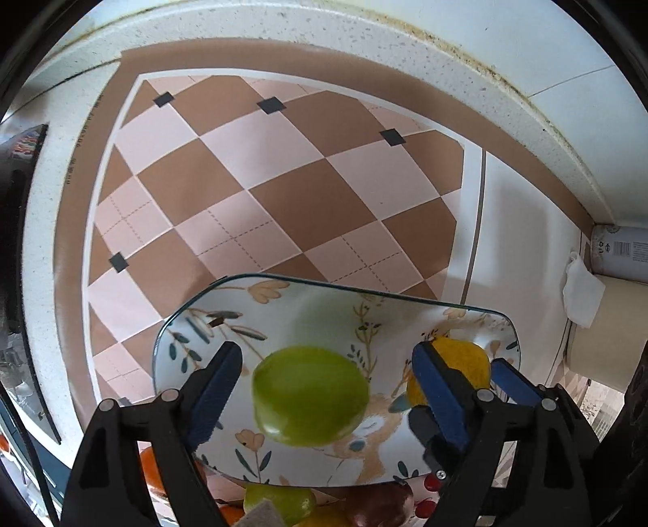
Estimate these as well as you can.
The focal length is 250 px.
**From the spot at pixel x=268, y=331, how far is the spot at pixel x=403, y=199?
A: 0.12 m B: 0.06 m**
A

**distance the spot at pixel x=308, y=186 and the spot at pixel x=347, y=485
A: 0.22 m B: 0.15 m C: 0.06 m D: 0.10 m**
A

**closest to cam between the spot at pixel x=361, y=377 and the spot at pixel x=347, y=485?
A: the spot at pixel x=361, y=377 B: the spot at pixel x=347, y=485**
A

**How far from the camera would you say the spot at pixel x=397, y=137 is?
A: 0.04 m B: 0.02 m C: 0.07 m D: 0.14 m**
D

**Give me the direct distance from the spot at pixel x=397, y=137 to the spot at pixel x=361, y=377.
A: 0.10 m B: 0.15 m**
B

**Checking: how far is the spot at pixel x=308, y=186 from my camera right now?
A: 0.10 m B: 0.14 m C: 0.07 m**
B

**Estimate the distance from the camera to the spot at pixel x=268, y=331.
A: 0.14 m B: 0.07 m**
A

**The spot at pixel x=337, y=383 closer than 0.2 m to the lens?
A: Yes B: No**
A

